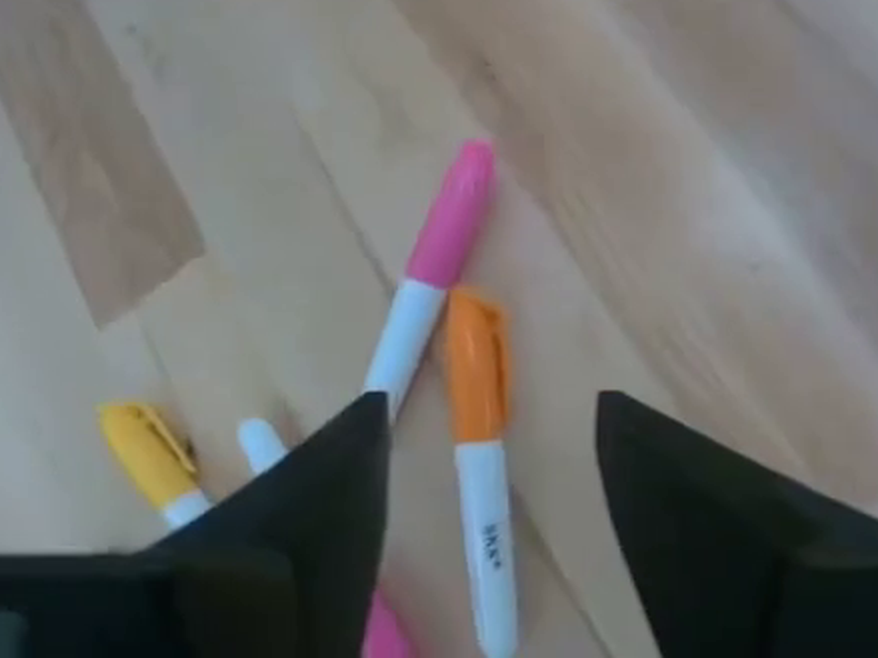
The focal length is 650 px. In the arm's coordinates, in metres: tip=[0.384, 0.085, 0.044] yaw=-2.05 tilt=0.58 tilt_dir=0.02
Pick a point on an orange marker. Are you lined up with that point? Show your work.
Orange marker: pixel (477, 461)
Where the gripper would land: (538, 406)
Gap right in the image ≈ -0.013 m
Gap up in the image ≈ -0.014 m
Image right, in the arm's axes = (cos(yaw), sin(yaw)) = (cos(-2.05), sin(-2.05)) = (-0.461, -0.887)
Image up, in the arm's axes = (-sin(yaw), cos(yaw)) = (0.887, -0.461)
Move = gap right * image right + gap up * image up = -0.013 * (-0.461, -0.887) + (-0.014) * (0.887, -0.461) = (-0.006, 0.018) m
Target = tip + move = (0.384, 0.085) + (-0.006, 0.018) = (0.378, 0.103) m
Distance to move = sqrt((-0.006)^2 + 0.018^2) = 0.019 m
Lined up (within 0.02 m)? 0.019 < 0.02, so yes
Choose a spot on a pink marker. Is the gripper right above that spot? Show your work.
Pink marker: pixel (429, 267)
Where the gripper would land: (538, 406)
Gap right in the image ≈ -0.025 m
Gap up in the image ≈ 0.035 m
Image right, in the arm's axes = (cos(yaw), sin(yaw)) = (cos(-2.05), sin(-2.05)) = (-0.461, -0.887)
Image up, in the arm's axes = (-sin(yaw), cos(yaw)) = (0.887, -0.461)
Move = gap right * image right + gap up * image up = -0.025 * (-0.461, -0.887) + 0.035 * (0.887, -0.461) = (0.043, 0.006) m
Target = tip + move = (0.384, 0.085) + (0.043, 0.006) = (0.427, 0.091) m
Distance to move = sqrt(0.043^2 + 0.006^2) = 0.043 m
Lined up (within 0.02 m)? 0.043 >= 0.02, so no
